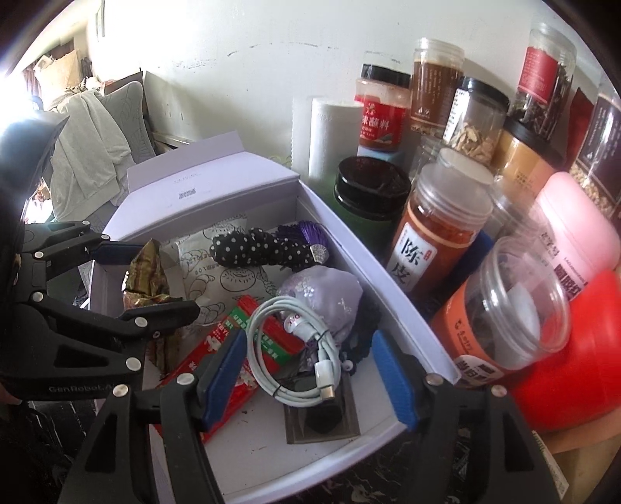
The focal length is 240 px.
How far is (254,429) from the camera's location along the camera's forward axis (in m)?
0.13

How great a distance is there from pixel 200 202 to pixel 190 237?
3.8 cm

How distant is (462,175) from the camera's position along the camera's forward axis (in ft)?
0.48

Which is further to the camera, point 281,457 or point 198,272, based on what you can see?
point 198,272

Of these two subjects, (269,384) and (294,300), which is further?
(294,300)

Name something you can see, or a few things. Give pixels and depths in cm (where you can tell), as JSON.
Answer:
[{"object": "red sachet", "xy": [248, 380], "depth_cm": 13.7}, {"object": "coiled white cable", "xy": [295, 345]}, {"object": "lilac embroidered pouch", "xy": [328, 295], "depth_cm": 16.1}]

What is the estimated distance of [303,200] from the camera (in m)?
0.24

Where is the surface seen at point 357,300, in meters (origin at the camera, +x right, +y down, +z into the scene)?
(0.034, 0.025, 0.170)

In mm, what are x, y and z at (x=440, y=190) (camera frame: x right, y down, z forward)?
(84, -48, 132)

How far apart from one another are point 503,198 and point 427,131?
14.2cm

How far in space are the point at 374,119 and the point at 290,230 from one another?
0.19 metres

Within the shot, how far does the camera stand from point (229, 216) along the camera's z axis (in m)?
0.23

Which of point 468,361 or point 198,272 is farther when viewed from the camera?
point 198,272

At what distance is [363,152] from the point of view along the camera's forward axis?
28.4 cm

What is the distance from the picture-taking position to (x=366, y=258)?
0.572ft

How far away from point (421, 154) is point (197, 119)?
670 mm

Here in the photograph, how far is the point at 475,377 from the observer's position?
0.12m

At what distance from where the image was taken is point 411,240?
6.27 inches
